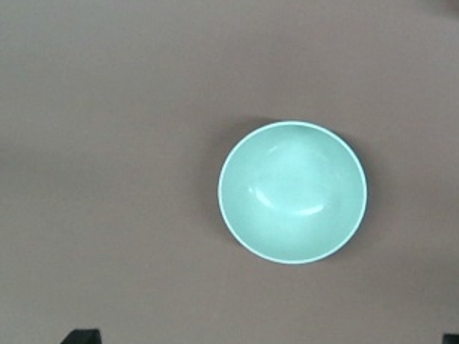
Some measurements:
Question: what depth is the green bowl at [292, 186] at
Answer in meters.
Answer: 0.571 m or so.

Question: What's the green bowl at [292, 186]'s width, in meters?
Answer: I'd put it at 0.136 m.

